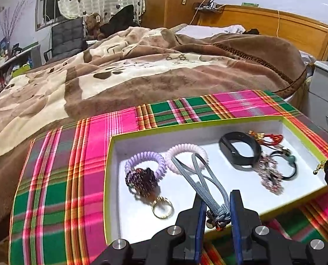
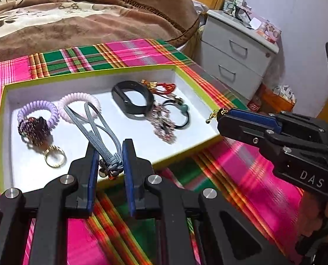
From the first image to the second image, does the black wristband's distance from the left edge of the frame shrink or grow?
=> shrink
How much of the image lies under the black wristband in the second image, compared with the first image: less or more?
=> more
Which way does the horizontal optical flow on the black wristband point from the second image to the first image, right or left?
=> right
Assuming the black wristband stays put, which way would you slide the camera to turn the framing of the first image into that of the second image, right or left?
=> right
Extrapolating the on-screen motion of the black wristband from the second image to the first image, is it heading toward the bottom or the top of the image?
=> the bottom
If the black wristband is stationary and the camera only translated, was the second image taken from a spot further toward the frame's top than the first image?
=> no
